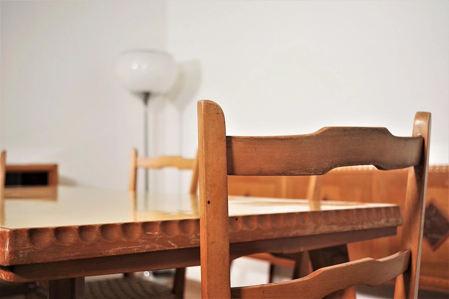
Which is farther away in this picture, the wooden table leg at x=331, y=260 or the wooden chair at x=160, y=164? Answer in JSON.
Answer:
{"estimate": "wooden chair"}
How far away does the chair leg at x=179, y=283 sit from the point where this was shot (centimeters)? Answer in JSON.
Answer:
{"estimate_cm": 349.1}
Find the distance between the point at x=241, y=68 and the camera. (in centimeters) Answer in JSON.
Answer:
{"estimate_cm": 324.7}
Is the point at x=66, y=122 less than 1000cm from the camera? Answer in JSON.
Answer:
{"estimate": true}
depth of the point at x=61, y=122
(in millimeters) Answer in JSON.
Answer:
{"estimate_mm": 5532}
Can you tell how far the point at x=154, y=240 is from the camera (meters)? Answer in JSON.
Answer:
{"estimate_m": 2.169}
